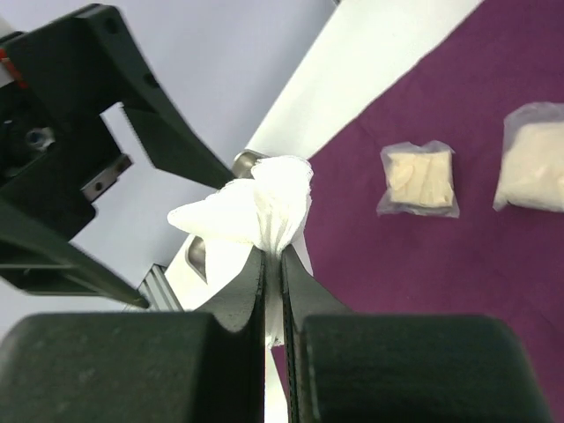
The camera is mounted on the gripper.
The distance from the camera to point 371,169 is 49.0 cm.
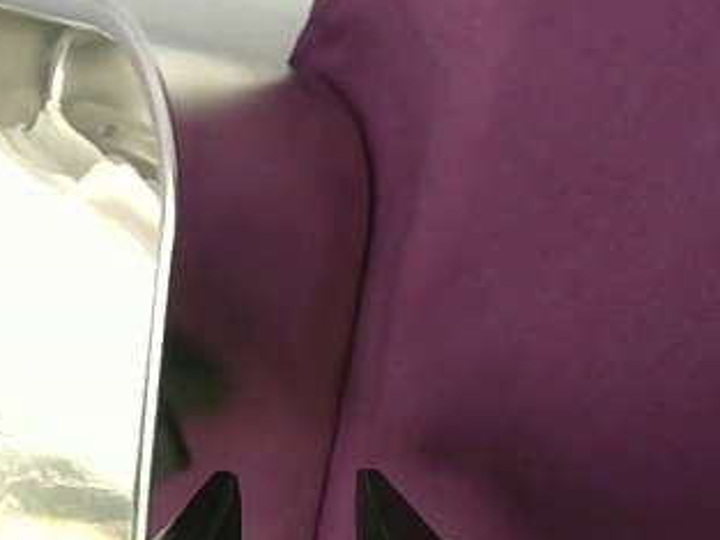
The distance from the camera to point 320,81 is 16.6 cm.
